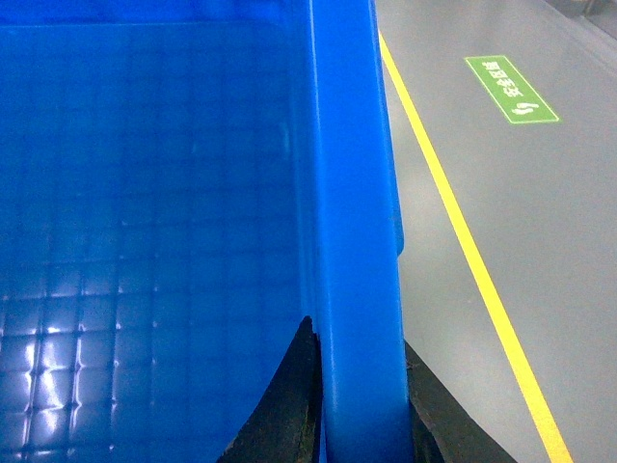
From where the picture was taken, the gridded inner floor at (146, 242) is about 0.239 m away.
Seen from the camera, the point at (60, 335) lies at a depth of 0.225 m.
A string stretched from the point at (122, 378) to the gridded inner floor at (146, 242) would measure 0.080 m.
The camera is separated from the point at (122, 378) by 0.220 m.
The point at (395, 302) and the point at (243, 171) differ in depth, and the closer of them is the point at (395, 302).
